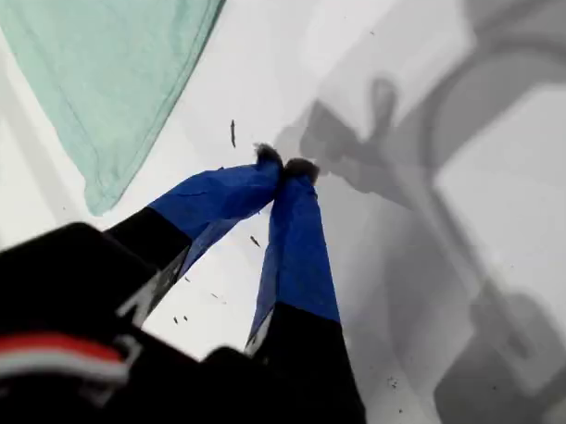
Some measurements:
The real-world distance between the surface at (503, 56) and the surface at (111, 25) is approximately 7.6 inches.
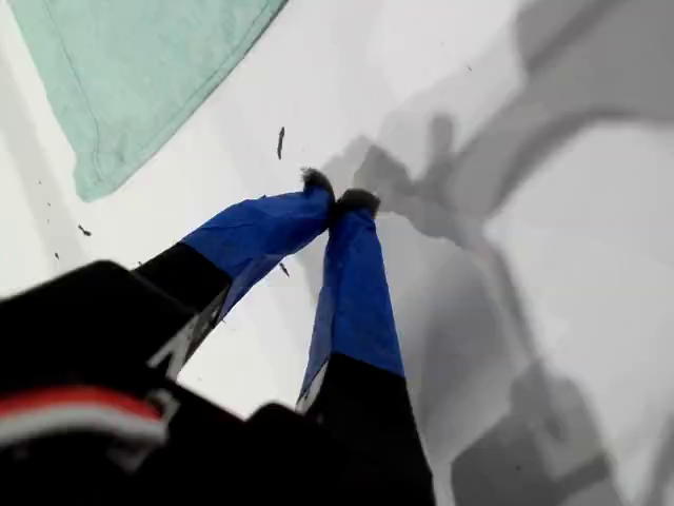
The real-world distance between the surface at (30, 258) and the surface at (66, 157) is approximately 3.1 inches.
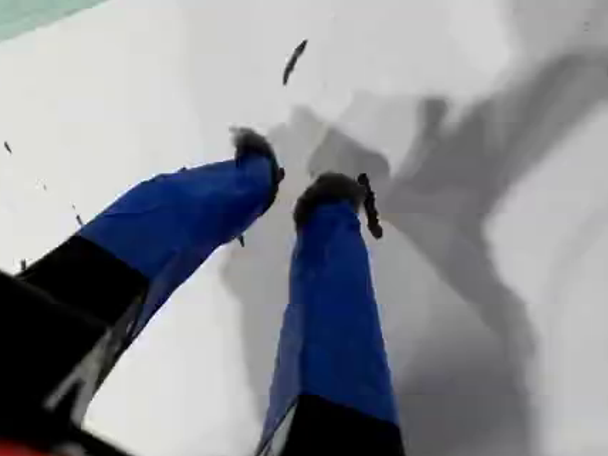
The real-world distance between the surface at (480, 296) and the surface at (70, 152) is approximately 5.4 inches.
